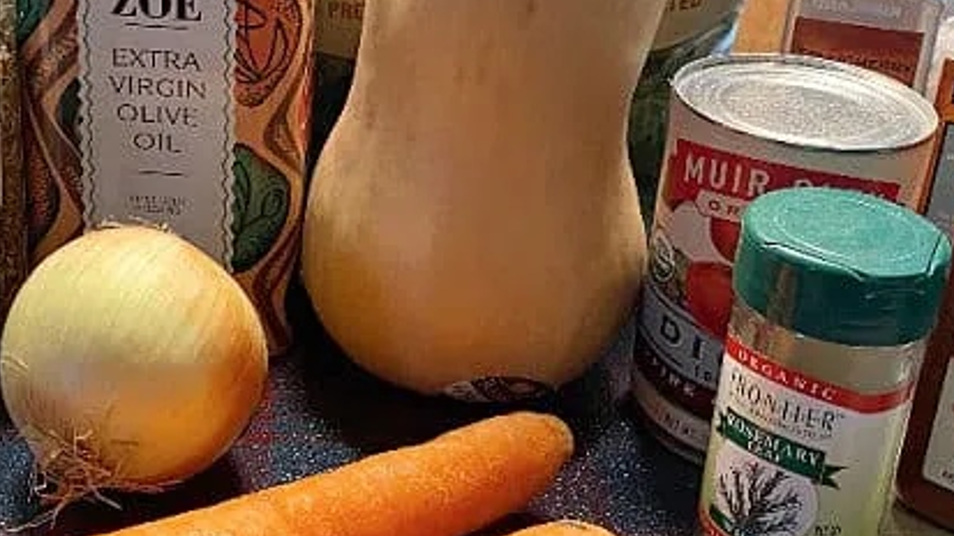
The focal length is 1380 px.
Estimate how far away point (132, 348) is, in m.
0.562
